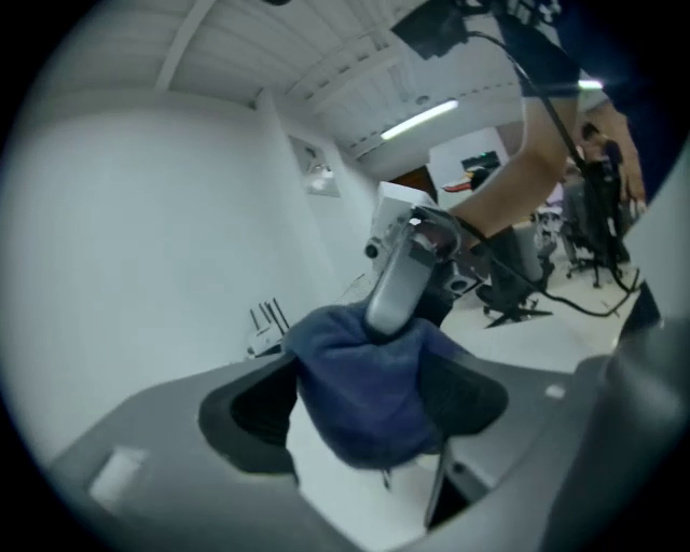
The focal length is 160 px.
camera-to-spot at 372,145 distance ... 2593 mm
distance camera to the spot at 273,268 ... 1018 mm
camera range to the spot at 301,242 ... 1195 mm
distance from camera to the spot at 284,306 ... 1017 mm
the spot at 246,145 to the spot at 277,334 depth separation ... 260 mm
the spot at 259,183 distance to camera ... 1020 mm
range the spot at 259,183 to the spot at 301,242 ... 548 mm
